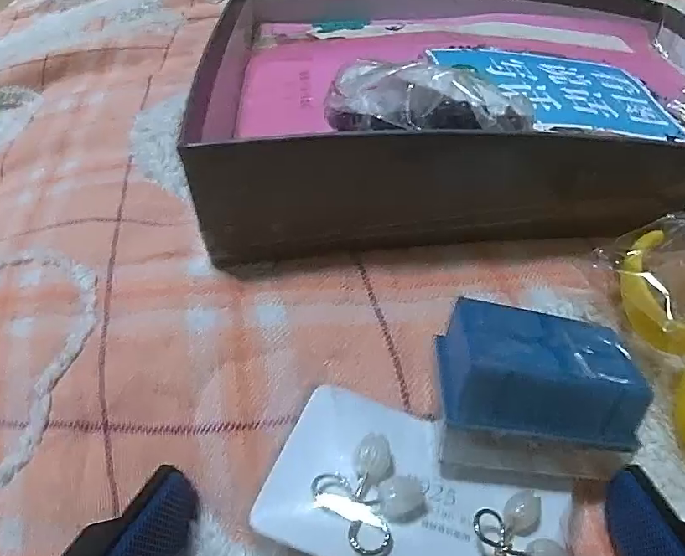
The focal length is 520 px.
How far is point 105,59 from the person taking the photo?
0.266 meters

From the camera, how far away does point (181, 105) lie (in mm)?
227

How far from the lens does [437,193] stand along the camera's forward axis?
0.459 feet

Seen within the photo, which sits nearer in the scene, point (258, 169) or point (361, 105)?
point (258, 169)

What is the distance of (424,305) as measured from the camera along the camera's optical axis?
0.139 metres

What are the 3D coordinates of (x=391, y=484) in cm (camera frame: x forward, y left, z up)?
(9.5, -0.9, -4.0)

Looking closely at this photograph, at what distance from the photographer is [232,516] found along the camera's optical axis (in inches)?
3.99

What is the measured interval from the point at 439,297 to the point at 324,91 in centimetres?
12.9

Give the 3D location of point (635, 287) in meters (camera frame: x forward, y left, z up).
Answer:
(0.120, -0.076, -0.001)

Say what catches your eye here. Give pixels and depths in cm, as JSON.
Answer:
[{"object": "white earring card", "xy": [410, 537], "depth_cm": 8.8}, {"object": "small blue box", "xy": [536, 378], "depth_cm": 9.2}, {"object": "dark open box", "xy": [481, 203], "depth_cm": 14.3}]

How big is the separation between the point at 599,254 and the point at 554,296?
1.11 inches

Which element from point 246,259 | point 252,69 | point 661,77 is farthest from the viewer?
point 661,77

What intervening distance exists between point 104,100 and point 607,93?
26.0 centimetres

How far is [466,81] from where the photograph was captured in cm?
16.4

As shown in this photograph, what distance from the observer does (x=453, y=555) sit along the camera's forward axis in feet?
0.284

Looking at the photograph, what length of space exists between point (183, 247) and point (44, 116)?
0.524 feet

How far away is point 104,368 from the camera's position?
0.125 meters

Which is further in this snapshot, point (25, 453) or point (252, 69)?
point (252, 69)
